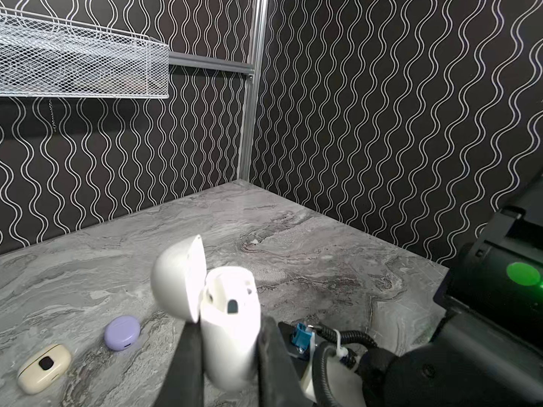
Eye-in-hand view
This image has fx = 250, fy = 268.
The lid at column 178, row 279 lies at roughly 8.0 centimeters from the camera.
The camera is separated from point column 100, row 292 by 42.8 centimeters.
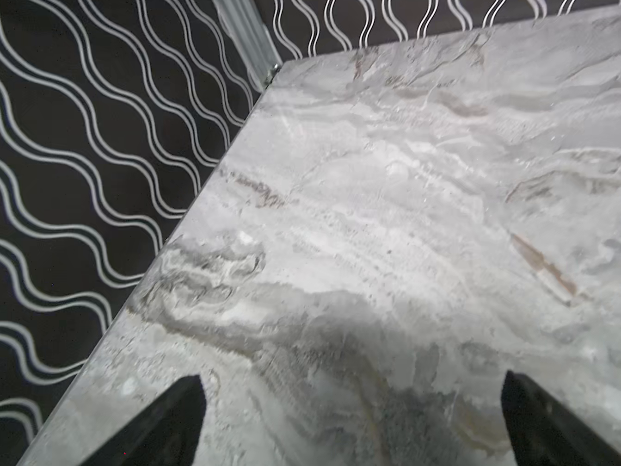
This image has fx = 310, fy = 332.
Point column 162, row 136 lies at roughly 37.1 centimeters from the camera.
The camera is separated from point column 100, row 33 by 31.0 centimeters.
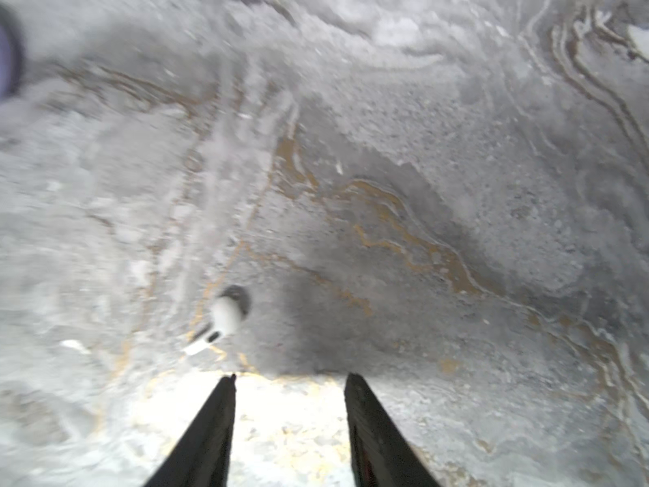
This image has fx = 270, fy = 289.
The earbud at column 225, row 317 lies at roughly 13.4 centimeters from the camera.
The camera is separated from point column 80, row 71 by 12.9 centimeters.
